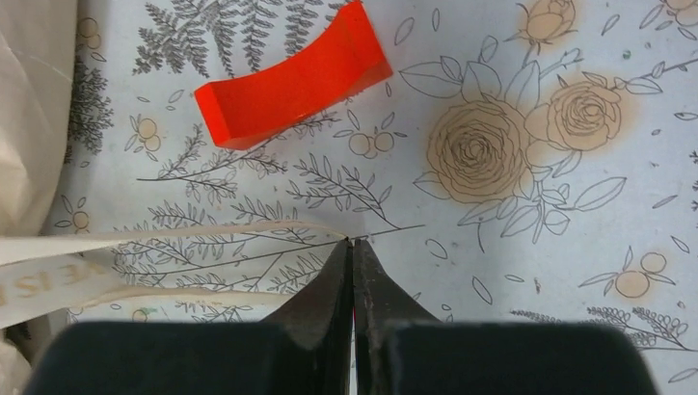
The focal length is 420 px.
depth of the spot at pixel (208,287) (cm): 19.8
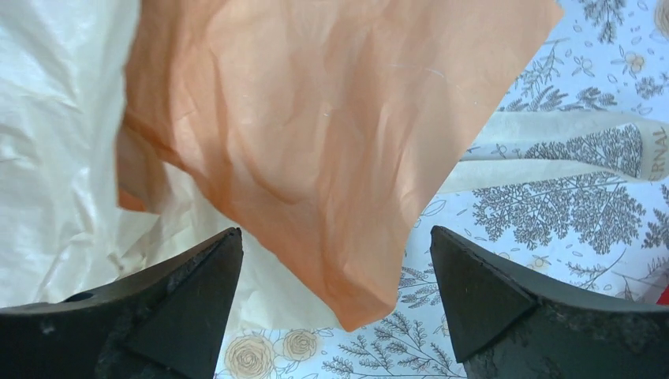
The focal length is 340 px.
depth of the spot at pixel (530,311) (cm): 7.2
